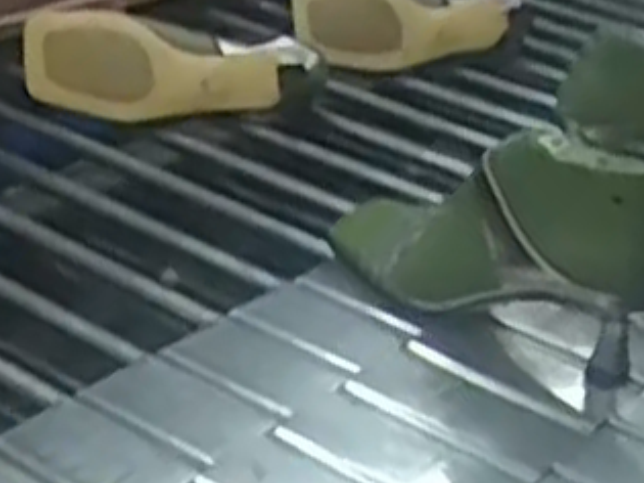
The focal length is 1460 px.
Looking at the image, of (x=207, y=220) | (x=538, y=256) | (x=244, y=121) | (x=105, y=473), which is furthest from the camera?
(x=244, y=121)

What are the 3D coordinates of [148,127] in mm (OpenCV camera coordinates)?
(-136, -88, 1137)

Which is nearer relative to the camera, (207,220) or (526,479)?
(526,479)

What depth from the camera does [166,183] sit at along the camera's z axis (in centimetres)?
106.6

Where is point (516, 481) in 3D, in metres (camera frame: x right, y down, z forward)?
(0.102, 0.126, 0.769)

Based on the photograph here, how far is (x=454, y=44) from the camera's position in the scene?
1.335 meters

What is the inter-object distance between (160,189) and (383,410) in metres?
0.318

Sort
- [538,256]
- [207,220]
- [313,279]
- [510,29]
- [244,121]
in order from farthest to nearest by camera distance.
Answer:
[510,29]
[244,121]
[207,220]
[313,279]
[538,256]

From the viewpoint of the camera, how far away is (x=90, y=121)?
3.698ft

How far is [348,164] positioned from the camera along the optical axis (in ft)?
3.706

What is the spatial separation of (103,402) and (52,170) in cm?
31.3

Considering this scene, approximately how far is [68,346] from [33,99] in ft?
1.122

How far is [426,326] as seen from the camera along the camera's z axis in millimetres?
880

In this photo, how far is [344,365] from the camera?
837mm

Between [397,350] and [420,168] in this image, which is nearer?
[397,350]

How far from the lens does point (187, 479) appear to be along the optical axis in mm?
728

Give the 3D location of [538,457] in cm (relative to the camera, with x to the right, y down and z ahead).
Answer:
(11.6, 11.5, 78.3)

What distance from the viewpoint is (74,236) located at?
0.959 m

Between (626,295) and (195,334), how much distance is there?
0.255m

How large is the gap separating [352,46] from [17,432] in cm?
66.3

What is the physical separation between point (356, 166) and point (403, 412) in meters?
0.352

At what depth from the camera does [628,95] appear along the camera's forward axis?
1122mm

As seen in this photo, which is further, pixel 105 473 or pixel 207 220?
pixel 207 220
